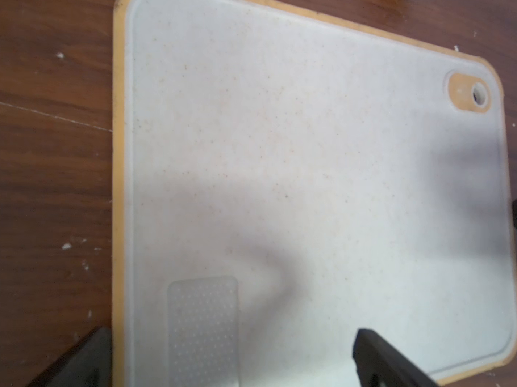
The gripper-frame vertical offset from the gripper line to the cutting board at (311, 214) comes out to 0.021 metres up.
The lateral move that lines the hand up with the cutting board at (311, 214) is 0.040 metres right.
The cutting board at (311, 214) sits 0.124 metres from the camera.
